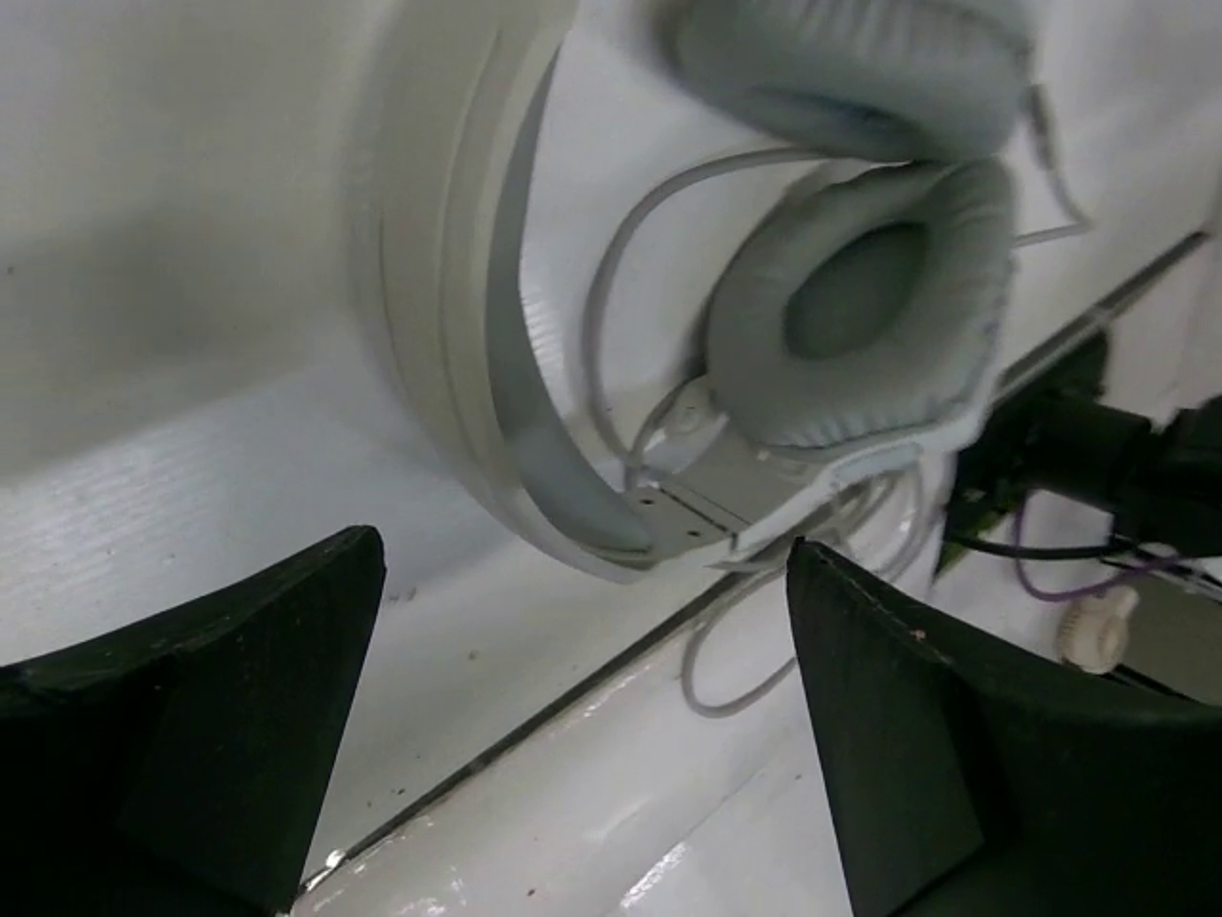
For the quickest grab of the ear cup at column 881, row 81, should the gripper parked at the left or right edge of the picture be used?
right

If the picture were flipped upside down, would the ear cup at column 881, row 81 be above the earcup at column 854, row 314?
no

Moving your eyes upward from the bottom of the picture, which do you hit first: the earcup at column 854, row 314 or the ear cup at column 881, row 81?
the earcup

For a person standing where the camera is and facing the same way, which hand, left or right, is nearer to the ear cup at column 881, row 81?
right

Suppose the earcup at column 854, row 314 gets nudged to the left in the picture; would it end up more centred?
yes

